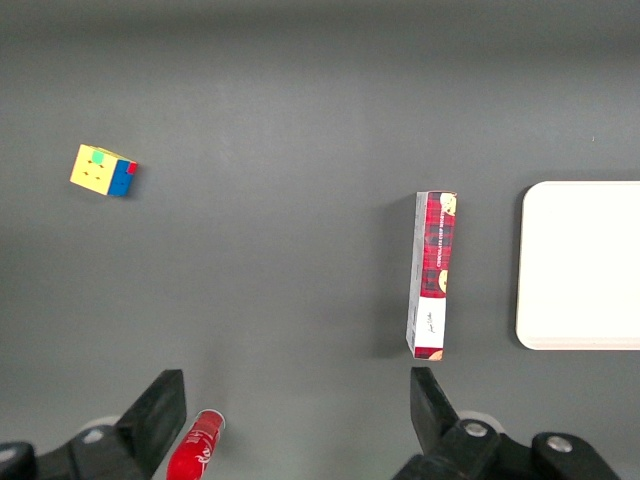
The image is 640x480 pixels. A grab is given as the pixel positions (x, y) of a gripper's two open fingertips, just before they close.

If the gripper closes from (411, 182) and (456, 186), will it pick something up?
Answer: No

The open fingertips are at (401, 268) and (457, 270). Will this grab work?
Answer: Yes

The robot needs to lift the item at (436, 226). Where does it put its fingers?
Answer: [[406, 275], [450, 277]]

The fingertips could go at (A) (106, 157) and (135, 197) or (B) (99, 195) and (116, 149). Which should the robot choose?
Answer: B

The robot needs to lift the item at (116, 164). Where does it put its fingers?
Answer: [[103, 140], [104, 201]]

